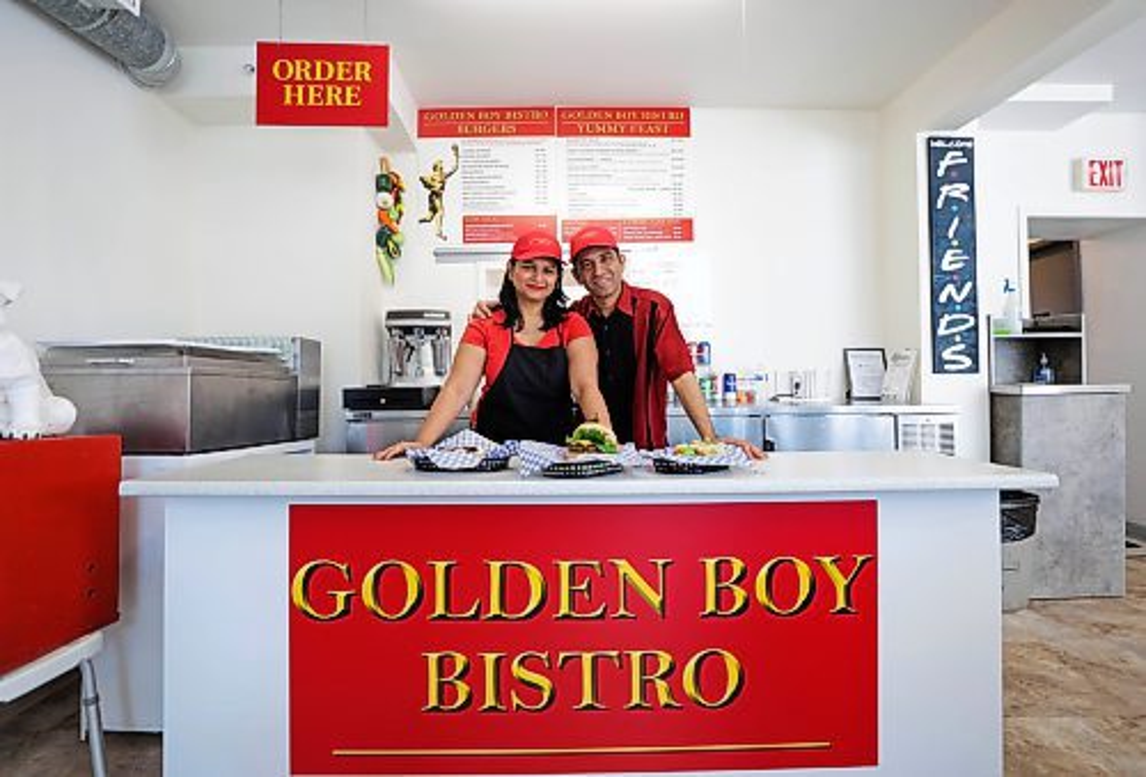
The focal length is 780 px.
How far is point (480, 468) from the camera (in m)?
2.00
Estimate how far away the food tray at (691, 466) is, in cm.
190.6
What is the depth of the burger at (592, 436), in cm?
202.7
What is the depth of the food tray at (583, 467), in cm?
183.4
